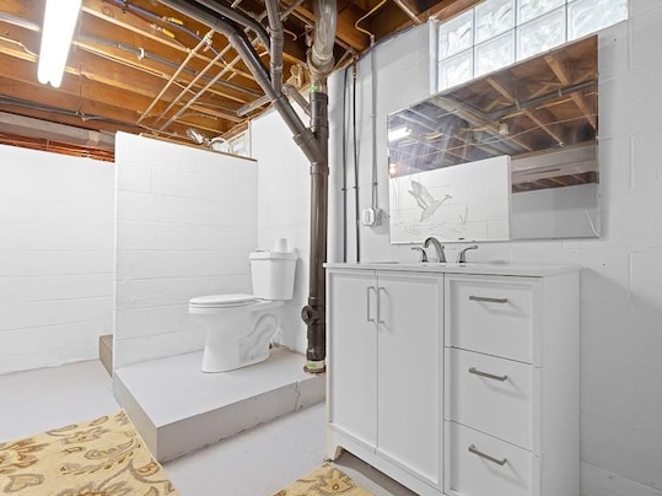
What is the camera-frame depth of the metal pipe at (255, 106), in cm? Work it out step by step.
Edge pixels: (237, 115), (268, 97)
Physical size parallel to the image plane ≈ 34.1 cm
Apparent size = √((268 − 237)² + (115 − 97)²) = 36 px
Focal length ≈ 330 px
Distance = focal length × physical size ÷ apparent size = 330 × 34.1 ÷ 36 = 312.6 cm
